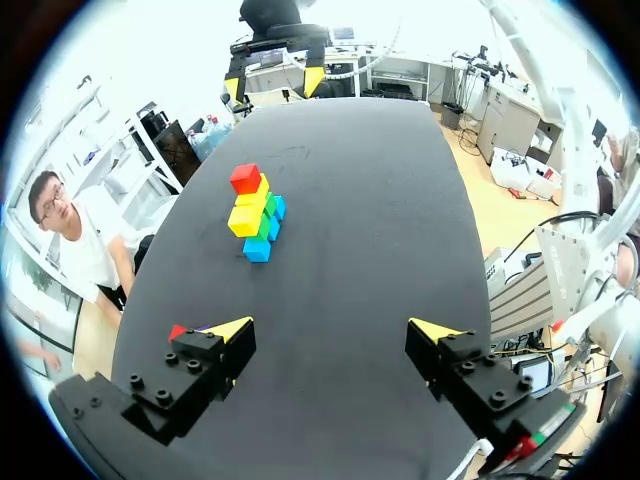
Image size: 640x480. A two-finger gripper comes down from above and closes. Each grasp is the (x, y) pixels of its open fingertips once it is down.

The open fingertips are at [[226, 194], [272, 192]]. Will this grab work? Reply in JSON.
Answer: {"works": true}

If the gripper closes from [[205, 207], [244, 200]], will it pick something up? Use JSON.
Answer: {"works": false, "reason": "slips"}

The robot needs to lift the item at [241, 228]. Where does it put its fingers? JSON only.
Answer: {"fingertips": [[227, 199], [270, 191]]}

